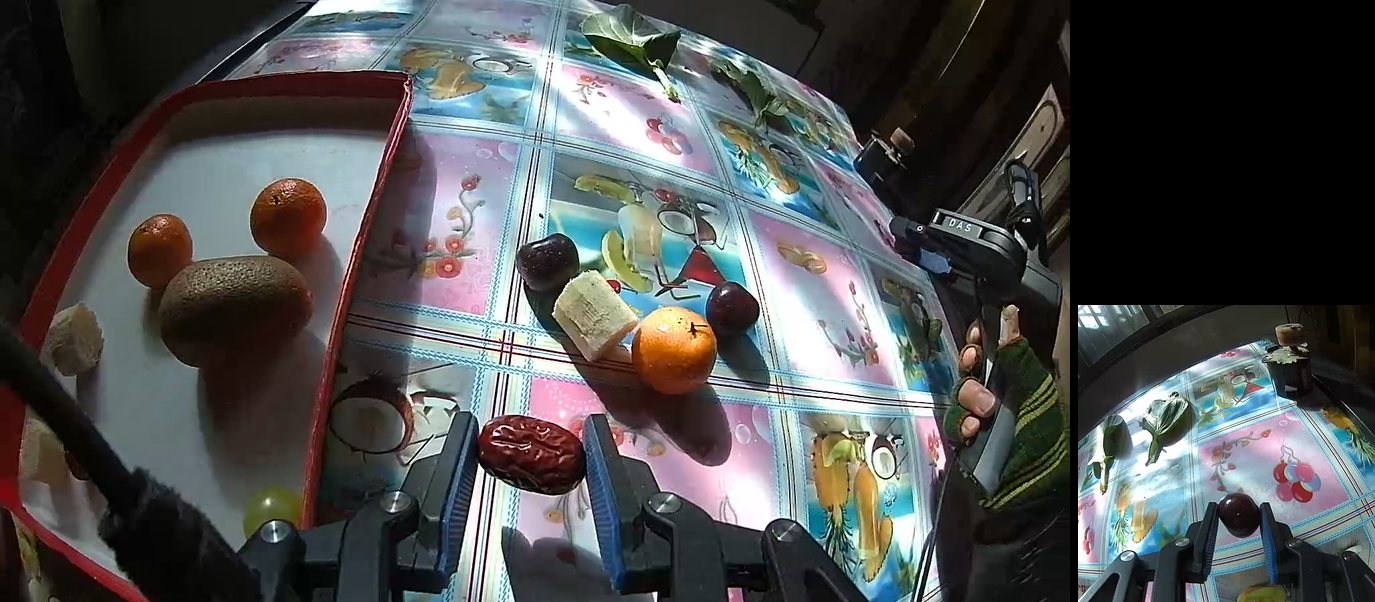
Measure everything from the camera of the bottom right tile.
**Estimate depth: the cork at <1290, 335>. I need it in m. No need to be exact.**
0.16

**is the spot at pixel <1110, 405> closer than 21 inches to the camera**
no

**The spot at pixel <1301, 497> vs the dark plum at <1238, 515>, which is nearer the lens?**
dark plum at <1238, 515>

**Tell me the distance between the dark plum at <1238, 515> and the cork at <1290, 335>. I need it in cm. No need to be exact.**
18

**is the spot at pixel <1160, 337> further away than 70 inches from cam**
no

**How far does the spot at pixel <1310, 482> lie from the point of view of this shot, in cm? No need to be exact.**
14

